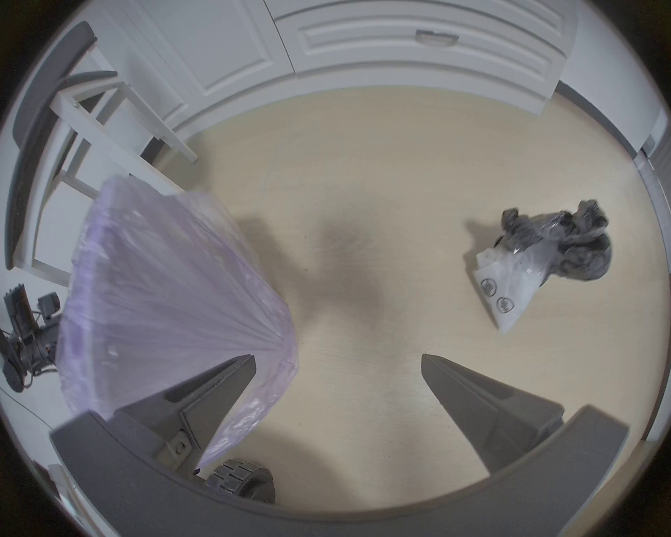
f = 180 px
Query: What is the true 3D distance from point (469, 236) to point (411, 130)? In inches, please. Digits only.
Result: 10.5
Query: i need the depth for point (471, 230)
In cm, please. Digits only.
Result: 24.1
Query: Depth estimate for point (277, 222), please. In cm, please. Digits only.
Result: 32.2
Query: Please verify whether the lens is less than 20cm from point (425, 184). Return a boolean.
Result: False
